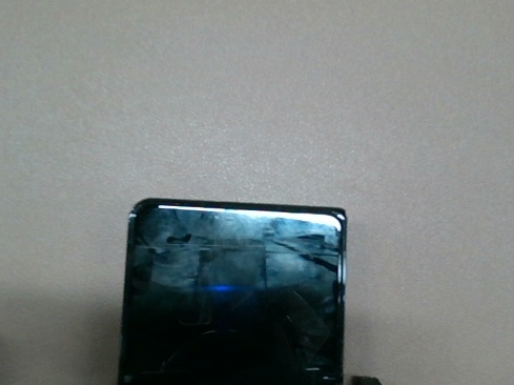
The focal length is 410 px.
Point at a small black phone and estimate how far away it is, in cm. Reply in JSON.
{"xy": [232, 358], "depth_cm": 11.5}
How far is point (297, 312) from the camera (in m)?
0.116
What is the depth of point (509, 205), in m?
0.148
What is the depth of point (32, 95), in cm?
13.6
